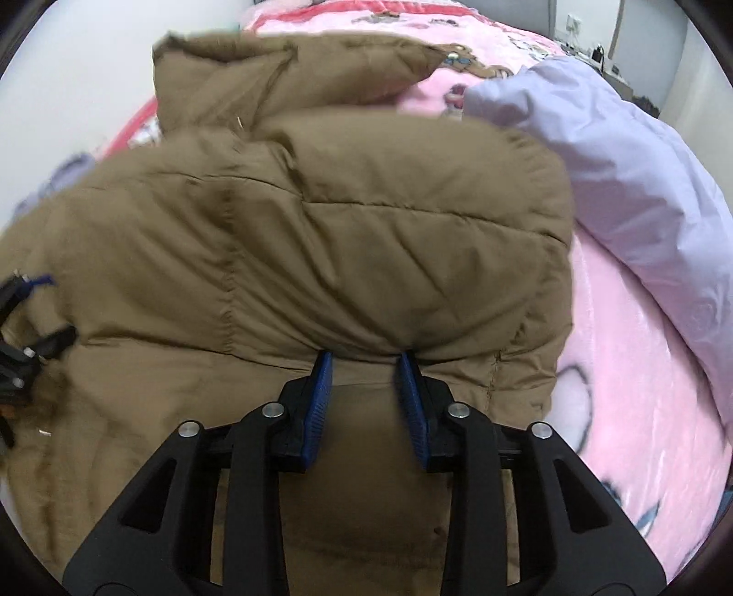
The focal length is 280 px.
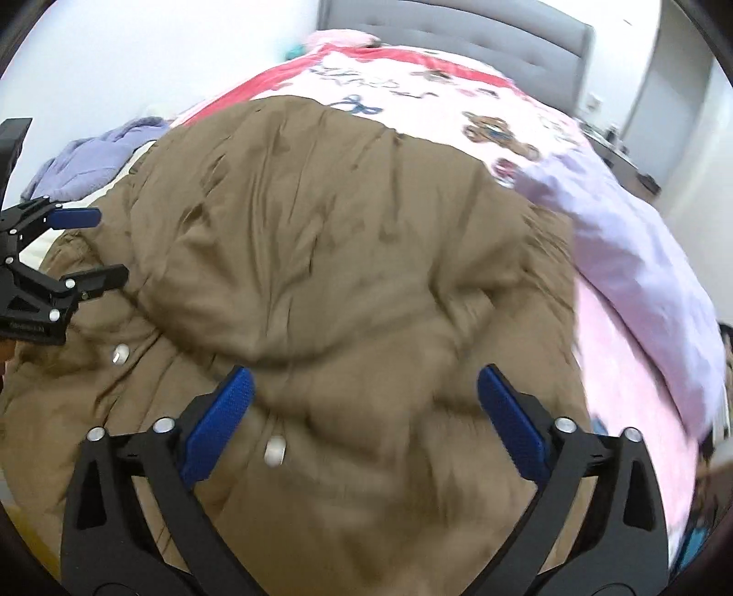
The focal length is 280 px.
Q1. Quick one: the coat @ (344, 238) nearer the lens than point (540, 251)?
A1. Yes.

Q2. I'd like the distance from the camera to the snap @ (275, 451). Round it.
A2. 14 centimetres.

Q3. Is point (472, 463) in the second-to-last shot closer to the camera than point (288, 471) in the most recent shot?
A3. Yes.

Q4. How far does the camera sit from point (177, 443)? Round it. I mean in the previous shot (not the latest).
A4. 6 centimetres.

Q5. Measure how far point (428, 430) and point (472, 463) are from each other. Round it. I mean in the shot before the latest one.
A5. 2 centimetres.

